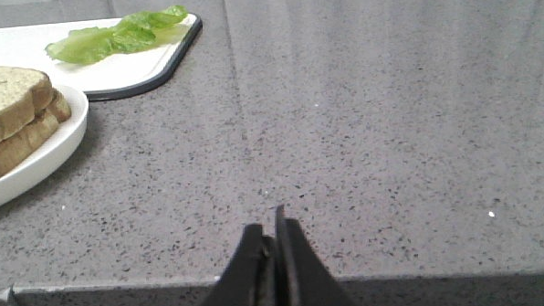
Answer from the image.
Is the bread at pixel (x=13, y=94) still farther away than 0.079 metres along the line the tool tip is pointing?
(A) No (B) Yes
(B) Yes
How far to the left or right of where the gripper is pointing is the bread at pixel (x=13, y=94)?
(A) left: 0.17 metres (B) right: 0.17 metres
(A) left: 0.17 metres
